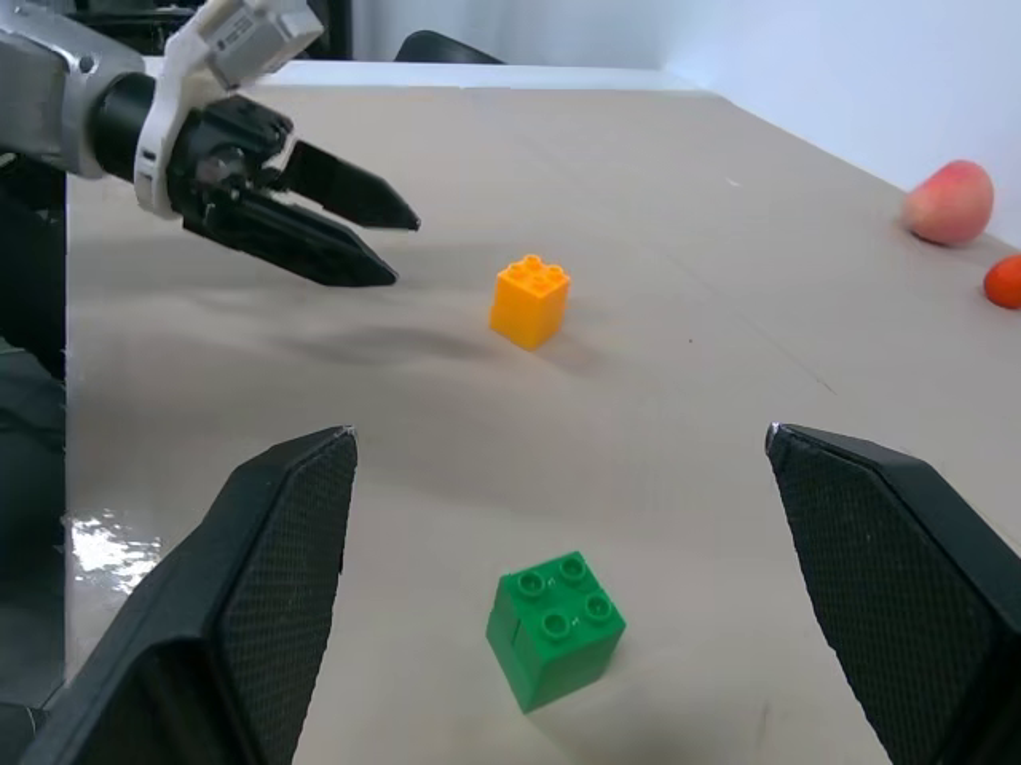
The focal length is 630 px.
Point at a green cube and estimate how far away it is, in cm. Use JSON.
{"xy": [554, 630], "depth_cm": 19.1}
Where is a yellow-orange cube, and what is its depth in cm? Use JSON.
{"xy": [530, 302], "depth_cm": 33.7}
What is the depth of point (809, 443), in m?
0.089
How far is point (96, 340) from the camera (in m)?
0.313
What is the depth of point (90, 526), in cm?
23.4
